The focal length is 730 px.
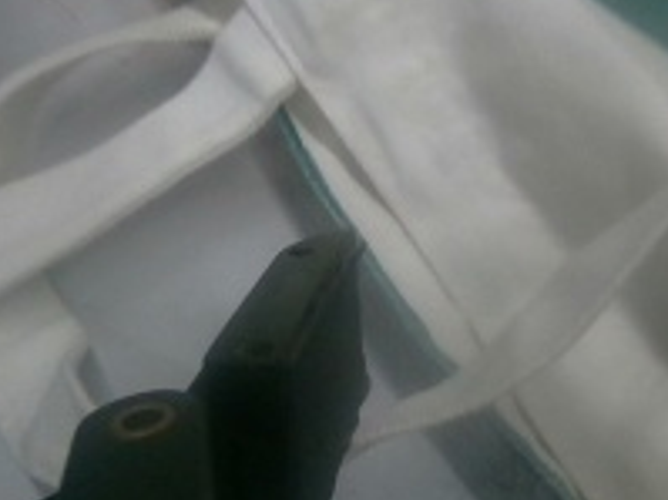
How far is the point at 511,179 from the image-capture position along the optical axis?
0.510 ft

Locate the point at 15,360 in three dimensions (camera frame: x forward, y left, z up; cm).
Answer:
(17.7, 6.9, -2.4)

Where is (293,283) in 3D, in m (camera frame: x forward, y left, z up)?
(0.089, 0.004, -0.004)

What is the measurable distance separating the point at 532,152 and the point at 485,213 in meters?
0.017

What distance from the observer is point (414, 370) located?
0.539 feet

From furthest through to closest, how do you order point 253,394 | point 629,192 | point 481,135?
point 481,135
point 629,192
point 253,394

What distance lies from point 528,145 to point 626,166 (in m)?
0.023

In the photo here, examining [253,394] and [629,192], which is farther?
[629,192]

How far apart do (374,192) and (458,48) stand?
1.47 inches

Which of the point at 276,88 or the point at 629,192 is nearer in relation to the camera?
the point at 629,192

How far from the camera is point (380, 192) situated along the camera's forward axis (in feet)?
0.538

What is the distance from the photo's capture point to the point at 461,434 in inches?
6.33

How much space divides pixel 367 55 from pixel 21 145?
0.101 metres

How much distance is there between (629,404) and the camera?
0.137 meters

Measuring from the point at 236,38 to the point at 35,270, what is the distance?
70 millimetres

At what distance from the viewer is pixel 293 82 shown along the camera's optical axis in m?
0.172

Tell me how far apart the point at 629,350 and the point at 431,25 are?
83 mm

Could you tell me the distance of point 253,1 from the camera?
173 mm

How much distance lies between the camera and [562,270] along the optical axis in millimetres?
144

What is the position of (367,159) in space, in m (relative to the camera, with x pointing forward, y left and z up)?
(0.164, -0.008, 0.020)

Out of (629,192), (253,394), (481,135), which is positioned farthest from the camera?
(481,135)

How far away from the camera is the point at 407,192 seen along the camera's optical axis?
0.162 metres

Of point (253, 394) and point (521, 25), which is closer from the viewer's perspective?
point (253, 394)
